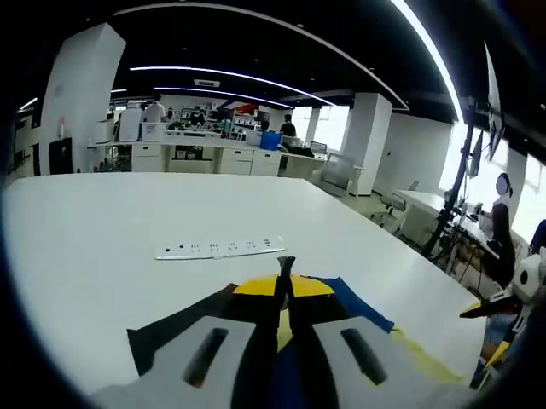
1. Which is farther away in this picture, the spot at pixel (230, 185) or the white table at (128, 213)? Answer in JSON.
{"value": "spot at pixel (230, 185)"}
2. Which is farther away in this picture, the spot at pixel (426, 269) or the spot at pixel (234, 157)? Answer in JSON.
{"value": "spot at pixel (234, 157)"}
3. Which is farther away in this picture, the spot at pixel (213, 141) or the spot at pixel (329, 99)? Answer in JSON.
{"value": "spot at pixel (329, 99)"}
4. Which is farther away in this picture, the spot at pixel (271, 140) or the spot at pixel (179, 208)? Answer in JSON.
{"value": "spot at pixel (271, 140)"}
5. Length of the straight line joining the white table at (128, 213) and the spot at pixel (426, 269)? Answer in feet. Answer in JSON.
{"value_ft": 3}
